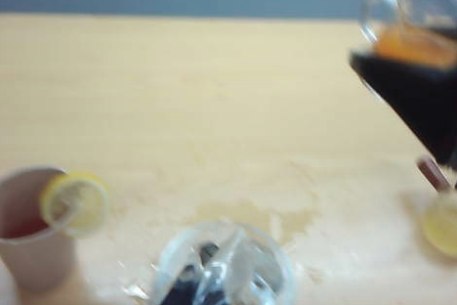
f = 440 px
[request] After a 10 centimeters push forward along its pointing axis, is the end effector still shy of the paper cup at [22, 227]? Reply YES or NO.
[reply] YES
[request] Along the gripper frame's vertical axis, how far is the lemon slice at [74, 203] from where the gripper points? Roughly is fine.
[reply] You'd move 16 centimeters down.
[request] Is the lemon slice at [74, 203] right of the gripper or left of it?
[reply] From what I can see, left.
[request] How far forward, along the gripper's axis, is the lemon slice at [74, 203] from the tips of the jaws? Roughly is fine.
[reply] Something like 20 centimeters.
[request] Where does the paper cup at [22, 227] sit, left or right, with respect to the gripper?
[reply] From what I can see, left.
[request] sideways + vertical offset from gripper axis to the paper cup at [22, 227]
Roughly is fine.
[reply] Move the gripper 18 centimeters left and 20 centimeters down.
